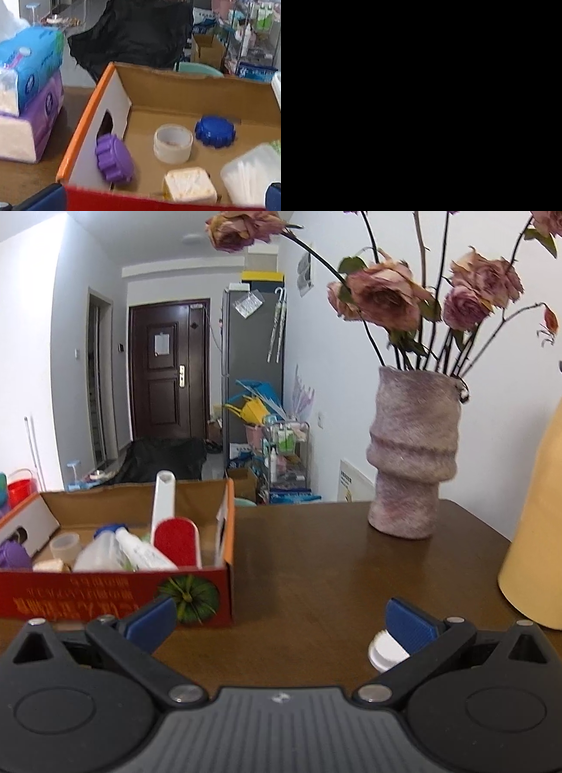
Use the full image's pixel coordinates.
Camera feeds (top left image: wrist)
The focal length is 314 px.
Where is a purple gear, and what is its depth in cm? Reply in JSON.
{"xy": [113, 157], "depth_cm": 29.4}
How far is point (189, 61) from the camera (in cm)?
227.0
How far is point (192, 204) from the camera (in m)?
0.224
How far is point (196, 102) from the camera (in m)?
0.438
